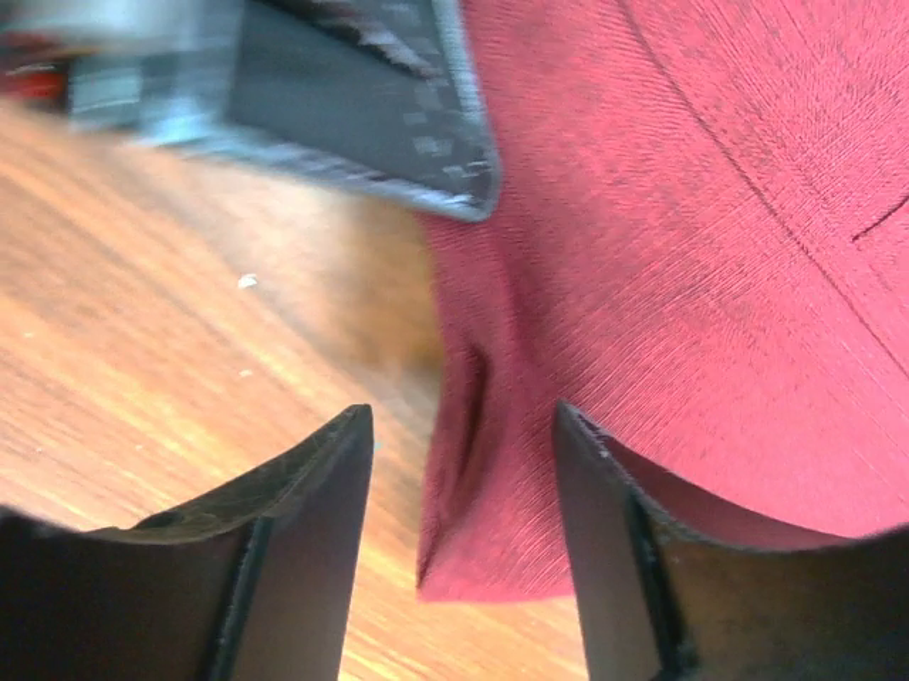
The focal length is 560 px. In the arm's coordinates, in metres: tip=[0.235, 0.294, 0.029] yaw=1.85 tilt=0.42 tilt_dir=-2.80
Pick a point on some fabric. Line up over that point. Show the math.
Fabric: at (686, 270)
Spot straight below the gripper: (462, 386)
Error right in the image ≈ 0.060 m
Error up in the image ≈ 0.036 m
Image right, in the arm's axes = (cos(yaw), sin(yaw)) = (cos(1.85), sin(1.85)) = (-0.276, 0.961)
Image up, in the arm's axes = (-sin(yaw), cos(yaw)) = (-0.961, -0.276)
Move = error right · image right + error up · image up = 0.060 · (-0.276, 0.961) + 0.036 · (-0.961, -0.276) = (-0.051, 0.048) m
Target = tip + move = (0.235, 0.294) + (-0.051, 0.048) = (0.184, 0.342) m
Distance to move = √((-0.051)² + 0.048²) = 0.070 m
Lined up before moving (within 0.02 m)? 0.070 ≥ 0.02, so no
